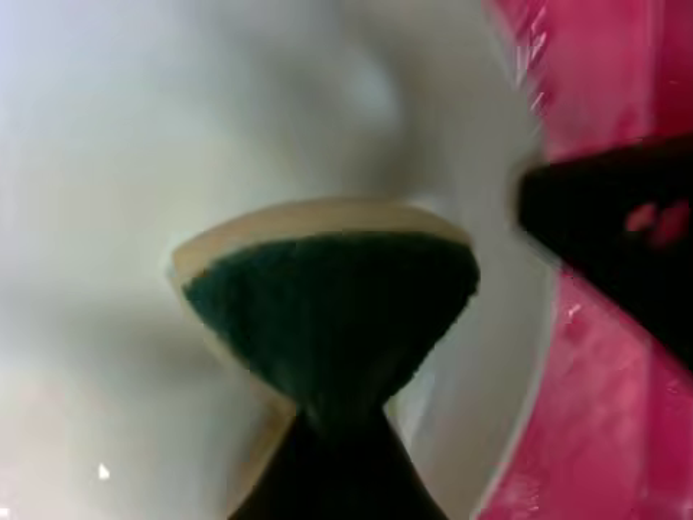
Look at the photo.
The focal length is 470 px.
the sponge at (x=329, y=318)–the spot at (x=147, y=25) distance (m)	0.06
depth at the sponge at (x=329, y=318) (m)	0.07
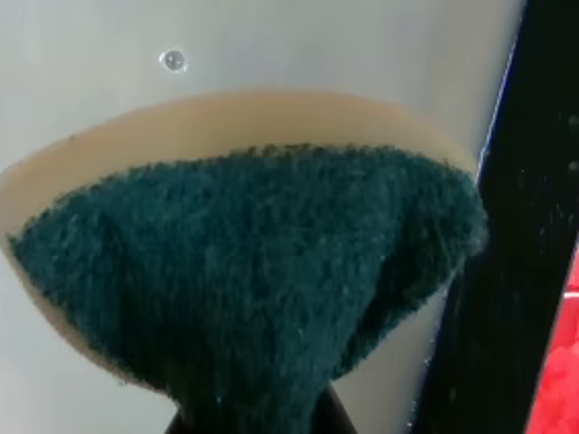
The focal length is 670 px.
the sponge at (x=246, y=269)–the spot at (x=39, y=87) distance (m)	0.11
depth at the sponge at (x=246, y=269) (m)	0.07
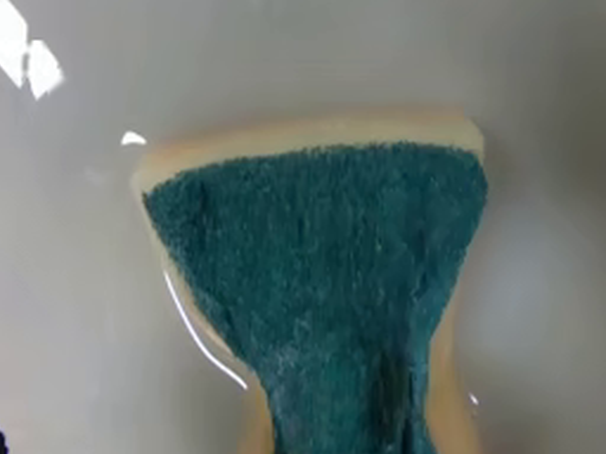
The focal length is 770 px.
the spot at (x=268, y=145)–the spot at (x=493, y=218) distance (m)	0.04
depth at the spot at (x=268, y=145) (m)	0.14
